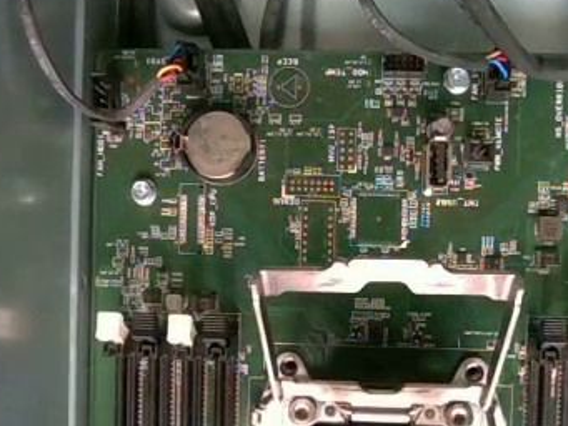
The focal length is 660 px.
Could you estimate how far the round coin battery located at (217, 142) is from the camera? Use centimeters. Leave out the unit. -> 20.1
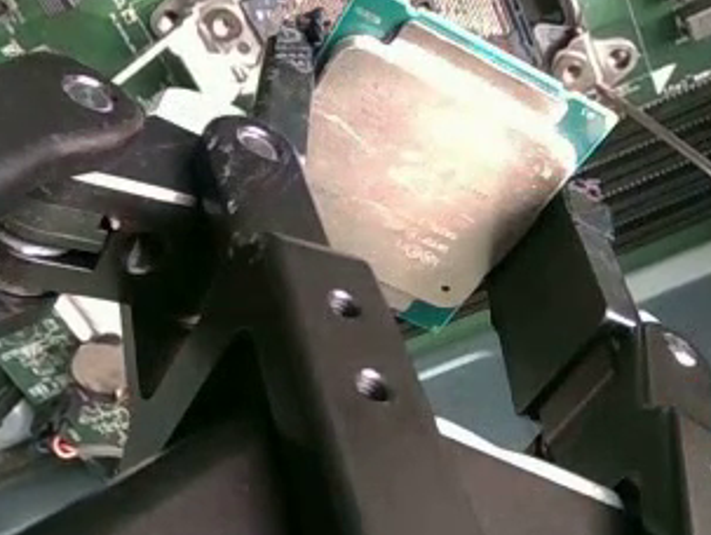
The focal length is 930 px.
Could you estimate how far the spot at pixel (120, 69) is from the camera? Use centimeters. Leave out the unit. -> 22.2
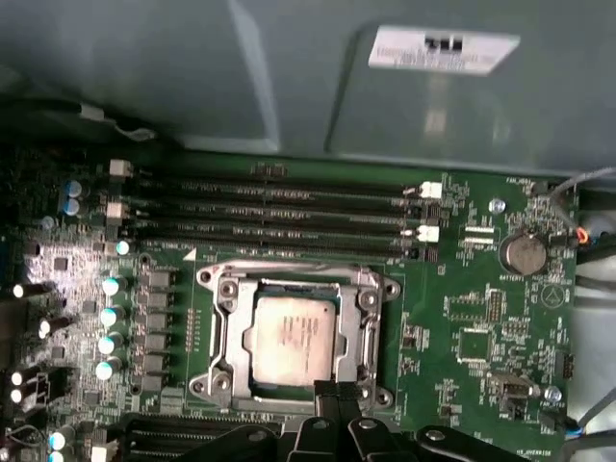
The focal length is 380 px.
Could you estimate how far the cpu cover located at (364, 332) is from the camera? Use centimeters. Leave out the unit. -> 18.8
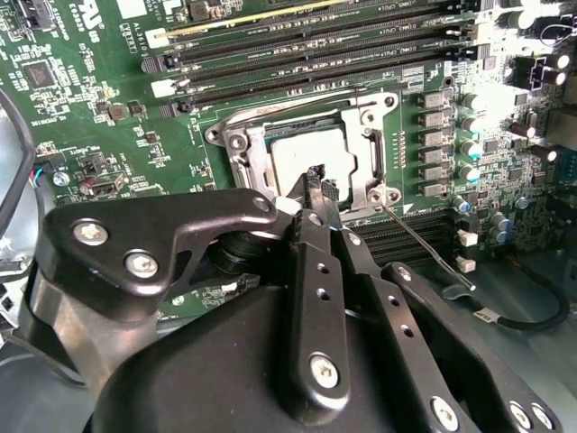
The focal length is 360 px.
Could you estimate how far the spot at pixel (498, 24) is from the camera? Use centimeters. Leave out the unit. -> 17.5
